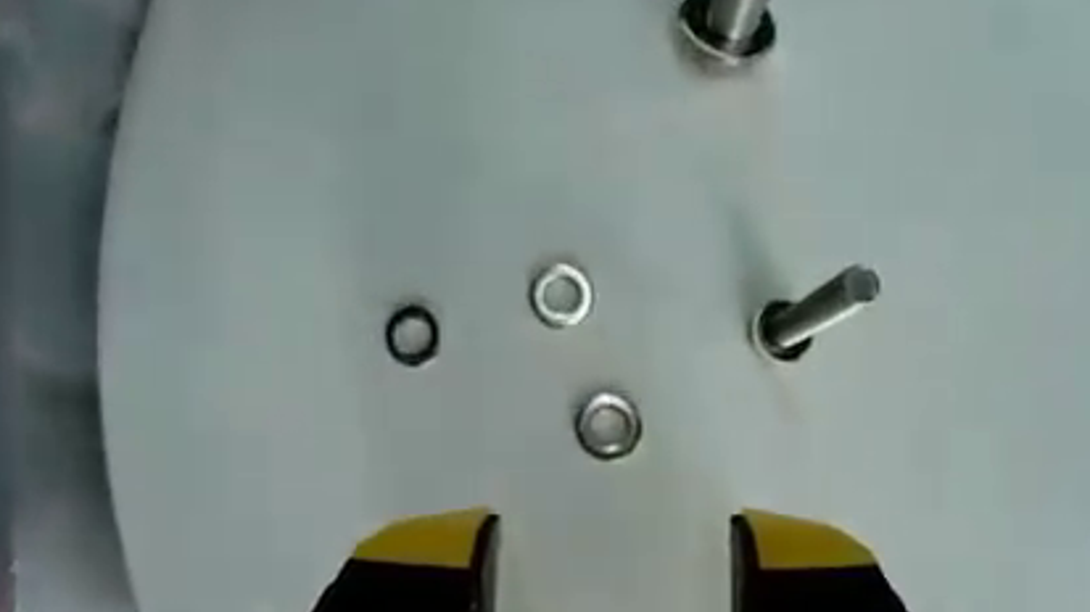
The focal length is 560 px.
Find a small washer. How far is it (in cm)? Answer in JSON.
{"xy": [563, 294], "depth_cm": 16.7}
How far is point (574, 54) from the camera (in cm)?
19.3
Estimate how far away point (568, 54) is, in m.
0.193
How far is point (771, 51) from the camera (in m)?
0.196
